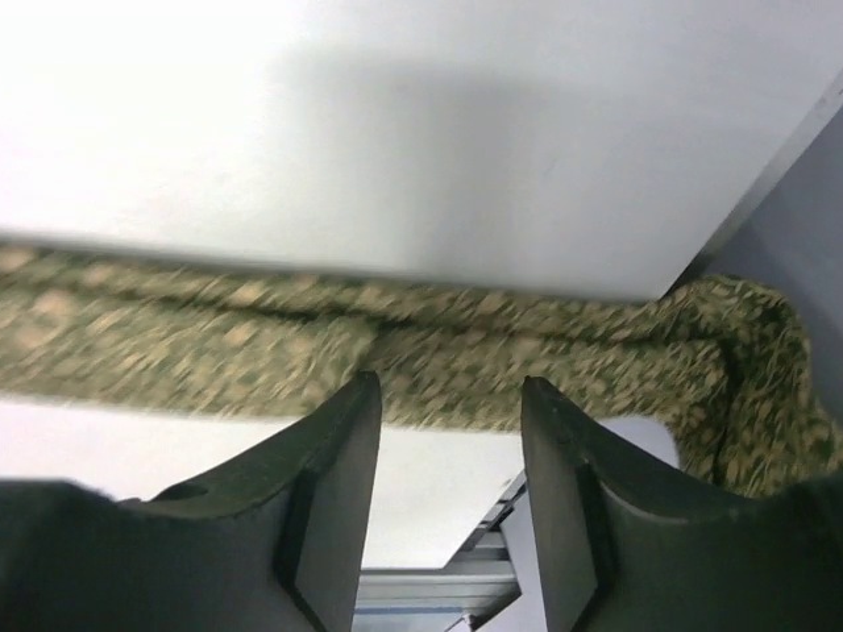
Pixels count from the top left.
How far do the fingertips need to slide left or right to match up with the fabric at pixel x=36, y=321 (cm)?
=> Left: 9.3 cm.
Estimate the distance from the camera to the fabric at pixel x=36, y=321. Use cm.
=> 12.8 cm.
